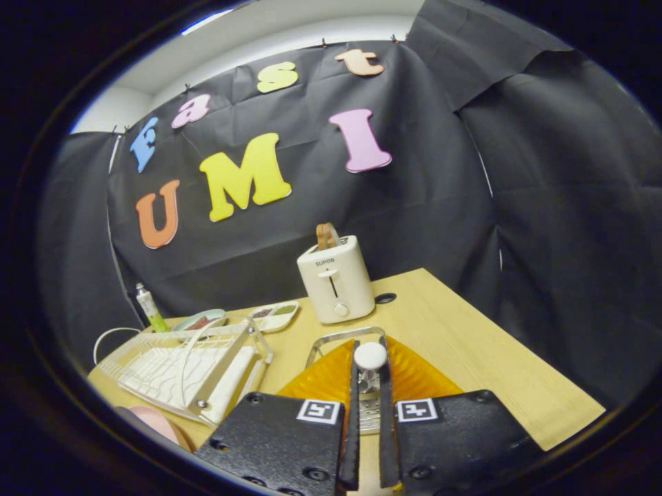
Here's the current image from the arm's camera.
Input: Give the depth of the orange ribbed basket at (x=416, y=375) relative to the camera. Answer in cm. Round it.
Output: 9cm from the camera.
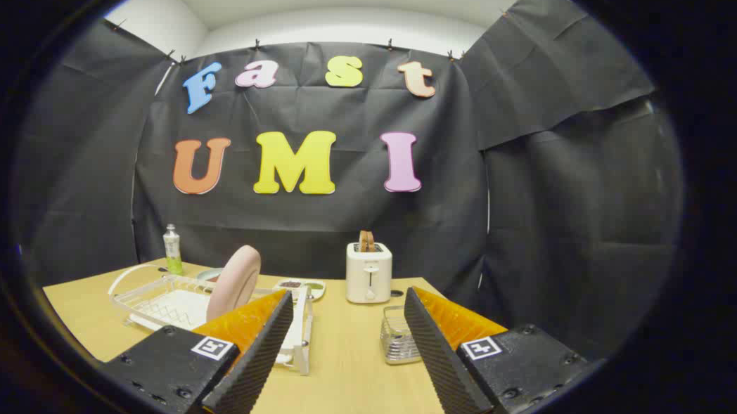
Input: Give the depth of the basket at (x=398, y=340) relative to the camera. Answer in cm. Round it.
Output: 28cm from the camera.
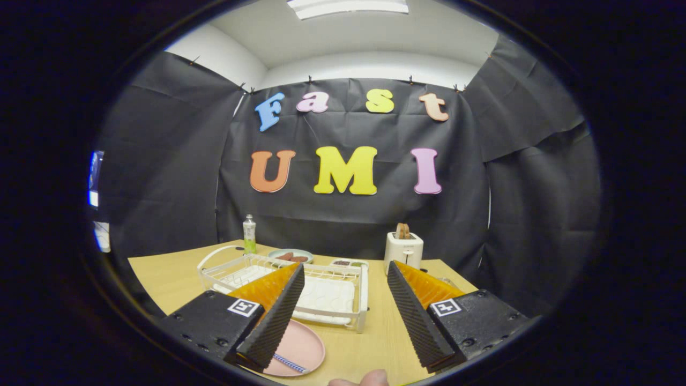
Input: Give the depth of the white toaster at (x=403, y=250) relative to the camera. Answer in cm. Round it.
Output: 53cm from the camera.
